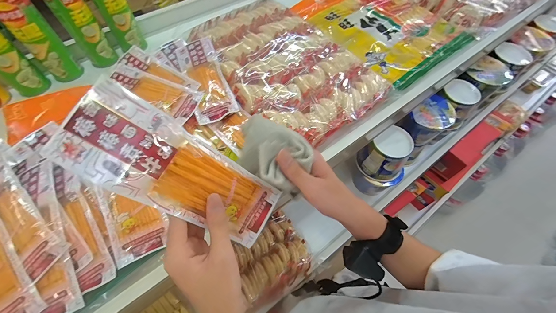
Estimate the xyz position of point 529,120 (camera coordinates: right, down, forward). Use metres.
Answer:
(1.524, -0.216, 1.496)

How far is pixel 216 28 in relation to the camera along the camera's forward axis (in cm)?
62.4

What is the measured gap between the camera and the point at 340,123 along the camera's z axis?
1.565 ft

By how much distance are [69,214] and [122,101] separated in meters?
0.258

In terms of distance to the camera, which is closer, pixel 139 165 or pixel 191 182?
pixel 139 165

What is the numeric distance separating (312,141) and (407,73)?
32.4 cm

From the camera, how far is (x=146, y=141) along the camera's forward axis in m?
0.226

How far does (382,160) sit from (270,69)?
1.188 ft

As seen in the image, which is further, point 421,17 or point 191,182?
point 421,17

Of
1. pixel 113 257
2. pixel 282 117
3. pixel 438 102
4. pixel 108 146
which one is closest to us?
pixel 108 146

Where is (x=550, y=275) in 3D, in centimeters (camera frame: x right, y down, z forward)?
(27.2, 11.9, 24.6)

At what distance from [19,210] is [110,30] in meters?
0.492

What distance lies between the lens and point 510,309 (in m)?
0.252

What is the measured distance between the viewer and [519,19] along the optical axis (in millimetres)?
700

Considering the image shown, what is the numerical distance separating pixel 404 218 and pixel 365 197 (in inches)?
22.83

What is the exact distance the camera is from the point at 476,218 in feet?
6.078

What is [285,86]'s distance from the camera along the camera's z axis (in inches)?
20.70

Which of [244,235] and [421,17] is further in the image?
[421,17]

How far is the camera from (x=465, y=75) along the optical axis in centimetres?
75.7

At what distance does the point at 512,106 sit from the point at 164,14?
5.886ft

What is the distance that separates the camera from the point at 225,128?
0.478 m

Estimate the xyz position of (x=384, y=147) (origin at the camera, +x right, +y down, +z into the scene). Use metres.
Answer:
(0.269, -0.022, 0.623)

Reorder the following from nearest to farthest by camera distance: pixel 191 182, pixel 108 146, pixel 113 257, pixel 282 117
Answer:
pixel 108 146 < pixel 191 182 < pixel 113 257 < pixel 282 117
